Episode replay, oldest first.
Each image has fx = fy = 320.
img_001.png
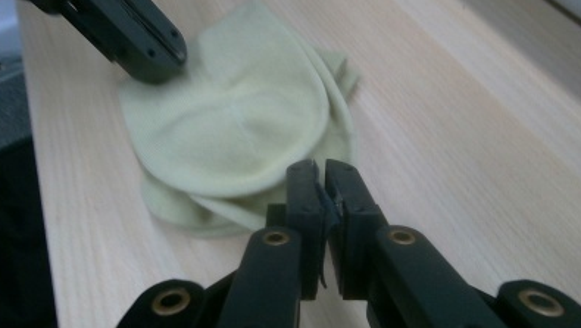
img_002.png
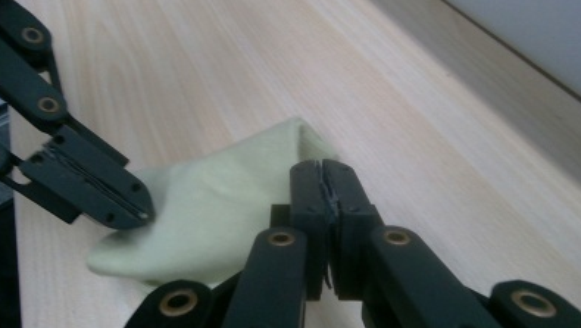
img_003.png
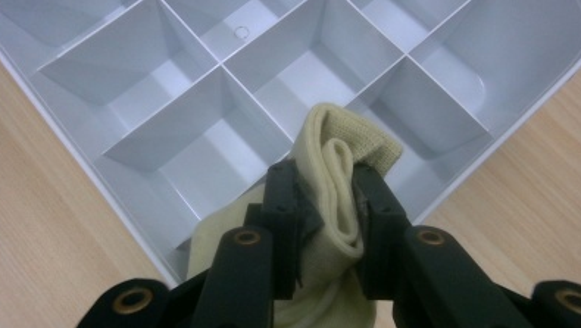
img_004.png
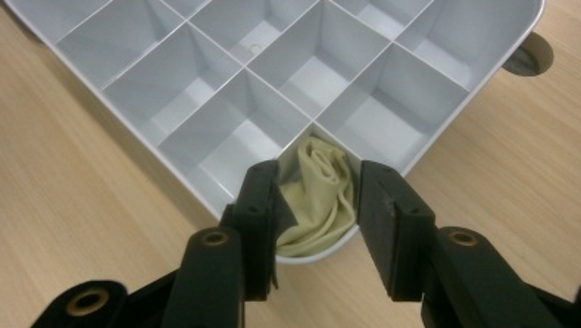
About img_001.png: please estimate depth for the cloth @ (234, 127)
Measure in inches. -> 4.5
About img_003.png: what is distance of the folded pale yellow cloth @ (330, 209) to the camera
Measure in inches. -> 3.3
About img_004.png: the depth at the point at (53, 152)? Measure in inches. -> 10.4
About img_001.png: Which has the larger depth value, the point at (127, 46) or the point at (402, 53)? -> point at (402, 53)
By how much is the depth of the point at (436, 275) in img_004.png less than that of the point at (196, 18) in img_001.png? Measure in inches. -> 4.2
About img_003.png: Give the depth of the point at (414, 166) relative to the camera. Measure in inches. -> 8.4
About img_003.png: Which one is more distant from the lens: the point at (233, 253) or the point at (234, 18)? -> point at (234, 18)
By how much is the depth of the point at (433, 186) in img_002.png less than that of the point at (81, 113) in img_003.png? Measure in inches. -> 2.0
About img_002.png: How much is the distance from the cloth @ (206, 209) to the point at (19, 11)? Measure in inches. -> 3.4
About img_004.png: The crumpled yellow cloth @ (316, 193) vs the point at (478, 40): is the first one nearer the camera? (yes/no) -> Yes.
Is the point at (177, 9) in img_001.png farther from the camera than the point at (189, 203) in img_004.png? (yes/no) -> No.
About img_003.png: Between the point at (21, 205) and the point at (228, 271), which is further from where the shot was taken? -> point at (21, 205)
